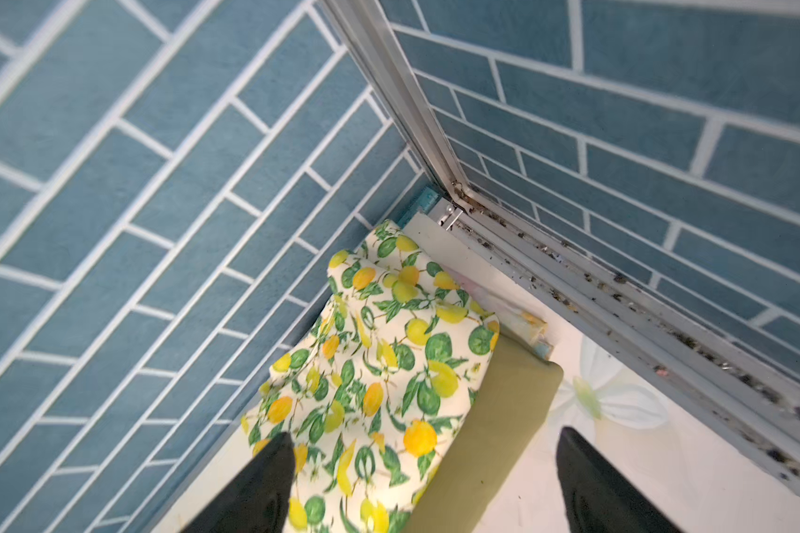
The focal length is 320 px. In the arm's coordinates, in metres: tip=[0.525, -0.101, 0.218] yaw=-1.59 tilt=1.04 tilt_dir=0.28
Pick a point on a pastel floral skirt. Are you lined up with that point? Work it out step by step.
Pastel floral skirt: pixel (530, 328)
Going straight down, the gripper lands at: (522, 447)
Error right in the image ≈ 0.015 m
Error up in the image ≈ 0.083 m
Image right, in the arm's axes = (cos(yaw), sin(yaw)) = (cos(-1.59), sin(-1.59)) = (-0.019, -1.000)
Image up, in the arm's axes = (-sin(yaw), cos(yaw)) = (1.000, -0.019)
Move = error right × image right + error up × image up = 0.015 × (-0.019, -1.000) + 0.083 × (1.000, -0.019) = (0.083, -0.017) m
Goal = tip + move = (0.525, -0.101) + (0.083, -0.017) = (0.608, -0.118) m
Length of the move = √(0.083² + (-0.017)²) = 0.085 m
Lined up (within 0.02 m)? 0.085 ≥ 0.02, so no
